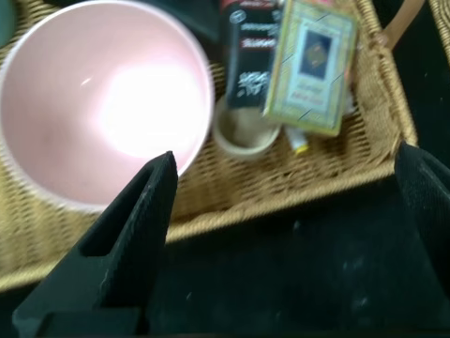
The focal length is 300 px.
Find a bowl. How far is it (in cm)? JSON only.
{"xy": [103, 99], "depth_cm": 27.0}
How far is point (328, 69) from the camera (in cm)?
23.3
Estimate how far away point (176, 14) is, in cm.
25.8
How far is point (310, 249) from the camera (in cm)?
27.5
